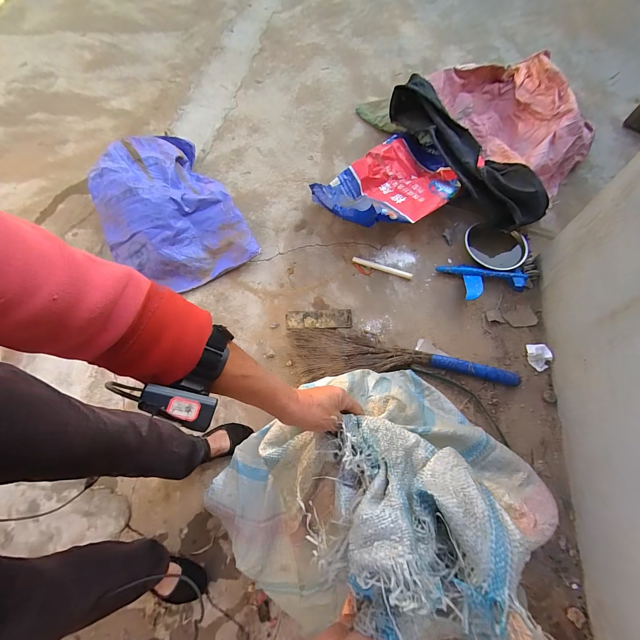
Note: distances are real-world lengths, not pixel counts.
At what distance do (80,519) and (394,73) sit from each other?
2.505 m

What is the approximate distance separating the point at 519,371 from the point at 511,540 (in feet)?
2.611

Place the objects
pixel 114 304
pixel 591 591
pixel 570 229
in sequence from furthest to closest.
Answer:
pixel 570 229 → pixel 591 591 → pixel 114 304

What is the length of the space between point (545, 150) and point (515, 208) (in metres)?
0.294

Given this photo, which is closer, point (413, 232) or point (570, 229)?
point (570, 229)

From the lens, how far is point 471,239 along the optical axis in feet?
3.925

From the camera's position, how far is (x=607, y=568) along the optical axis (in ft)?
2.277

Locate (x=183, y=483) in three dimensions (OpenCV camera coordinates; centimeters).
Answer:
(-41.9, 49.9, 89.7)

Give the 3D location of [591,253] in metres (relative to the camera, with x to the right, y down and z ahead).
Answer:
(0.811, -0.198, 0.874)

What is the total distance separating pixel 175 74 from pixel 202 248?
4.190 feet

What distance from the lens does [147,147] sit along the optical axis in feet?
3.970

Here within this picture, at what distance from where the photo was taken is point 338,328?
106.6 centimetres

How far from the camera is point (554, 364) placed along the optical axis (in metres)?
0.955

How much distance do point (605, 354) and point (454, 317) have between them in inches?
16.08

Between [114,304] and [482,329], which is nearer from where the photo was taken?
[114,304]

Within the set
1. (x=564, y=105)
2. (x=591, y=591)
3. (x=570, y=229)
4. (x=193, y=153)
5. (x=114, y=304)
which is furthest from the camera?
(x=193, y=153)

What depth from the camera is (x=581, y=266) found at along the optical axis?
909 mm

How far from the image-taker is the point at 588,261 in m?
0.879

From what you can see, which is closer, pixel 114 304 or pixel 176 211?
pixel 114 304

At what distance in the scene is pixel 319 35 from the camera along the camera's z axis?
5.968 feet

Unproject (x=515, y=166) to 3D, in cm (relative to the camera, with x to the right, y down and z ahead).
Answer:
(71.8, -56.5, 107.9)

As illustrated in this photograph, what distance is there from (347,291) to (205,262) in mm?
586

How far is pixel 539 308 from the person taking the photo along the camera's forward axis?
3.493 ft
